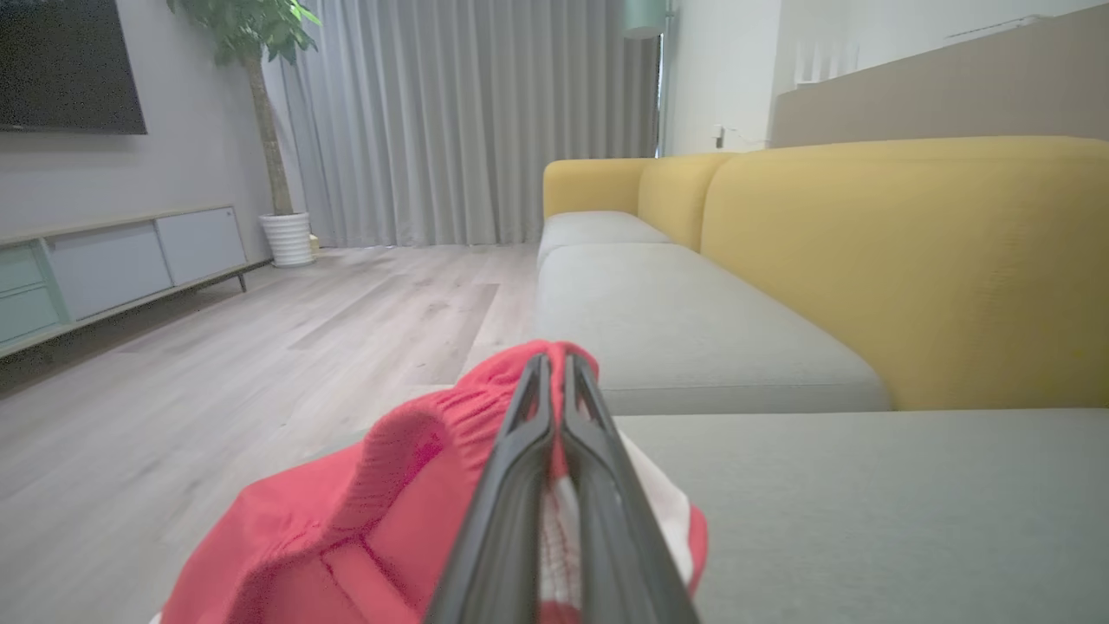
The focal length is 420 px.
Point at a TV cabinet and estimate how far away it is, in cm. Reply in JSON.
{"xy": [105, 261], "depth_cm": 161.4}
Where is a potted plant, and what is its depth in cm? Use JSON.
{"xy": [286, 234], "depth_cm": 296.2}
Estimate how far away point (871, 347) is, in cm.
72.0
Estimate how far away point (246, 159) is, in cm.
282.9
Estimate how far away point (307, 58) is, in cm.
327.2
